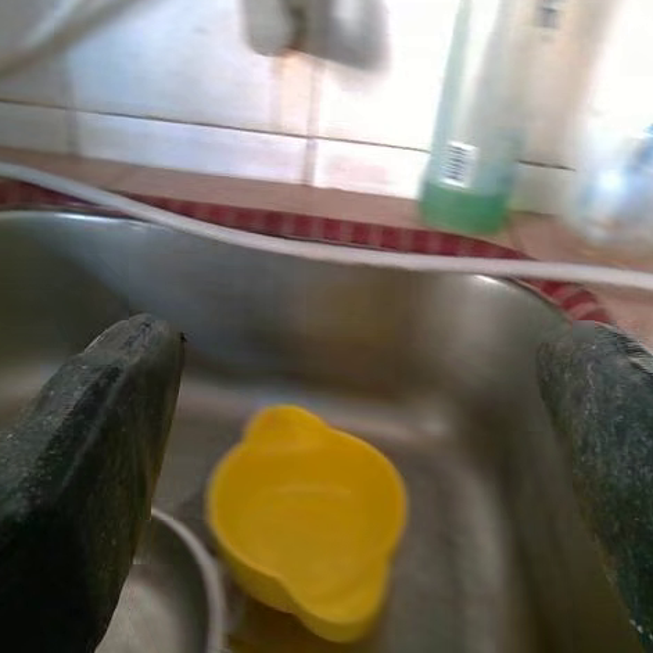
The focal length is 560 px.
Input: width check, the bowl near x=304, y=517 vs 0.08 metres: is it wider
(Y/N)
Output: Y
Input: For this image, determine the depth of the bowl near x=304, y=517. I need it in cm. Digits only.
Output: 32.6
